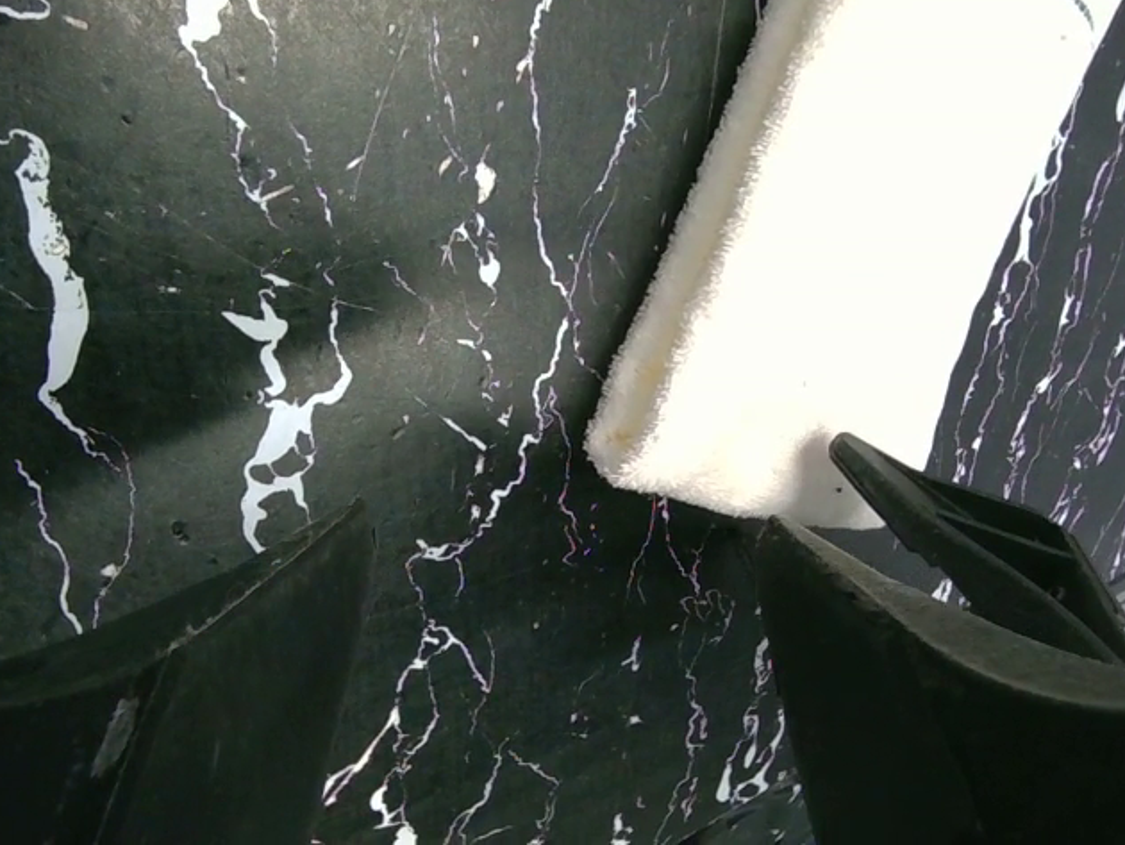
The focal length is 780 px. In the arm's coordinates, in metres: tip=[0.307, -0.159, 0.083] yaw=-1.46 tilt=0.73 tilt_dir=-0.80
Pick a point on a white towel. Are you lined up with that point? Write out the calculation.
White towel: pixel (908, 84)
Going straight down, the gripper lands at: (416, 404)
Error right in the image ≈ 0.147 m
Error up in the image ≈ 0.073 m
Image right, in the arm's axes = (cos(yaw), sin(yaw)) = (cos(-1.46), sin(-1.46)) = (0.111, -0.994)
Image up, in the arm's axes = (-sin(yaw), cos(yaw)) = (0.994, 0.111)
Move = error right × image right + error up × image up = 0.147 × (0.111, -0.994) + 0.073 × (0.994, 0.111) = (0.089, -0.138) m
Target = tip + move = (0.307, -0.159) + (0.089, -0.138) = (0.396, -0.297) m
Length of the move = √(0.089² + (-0.138)²) = 0.164 m
Lined up (within 0.02 m)? 0.164 ≥ 0.02, so no
